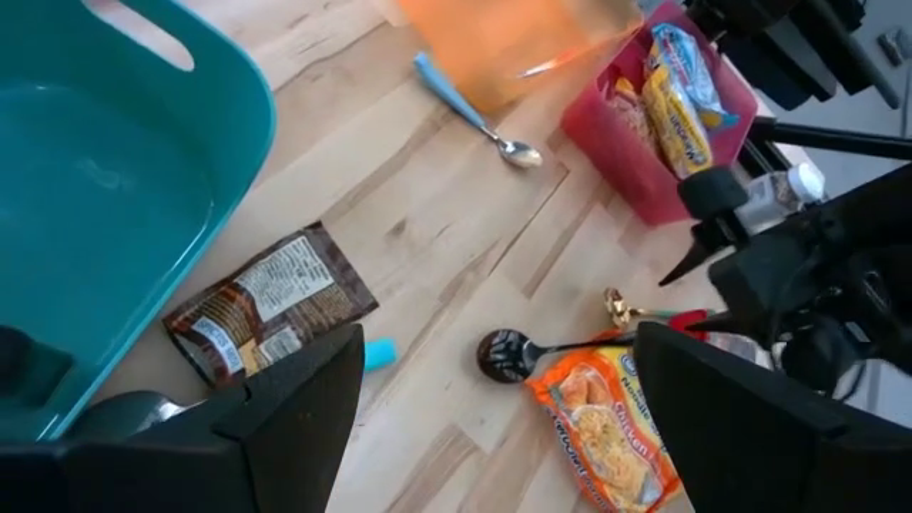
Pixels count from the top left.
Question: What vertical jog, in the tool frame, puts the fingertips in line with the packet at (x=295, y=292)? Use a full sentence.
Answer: The gripper's vertical error to the packet at (x=295, y=292), expressed in its own frame, is 7.2 centimetres down.

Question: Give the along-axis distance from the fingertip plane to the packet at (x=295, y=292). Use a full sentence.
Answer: To be level with the packet at (x=295, y=292), the gripper must still advance 19.0 centimetres.

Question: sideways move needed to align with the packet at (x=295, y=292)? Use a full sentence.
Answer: Centering the tool tip on the packet at (x=295, y=292) calls for a sideways translation of 12.2 centimetres to the left.

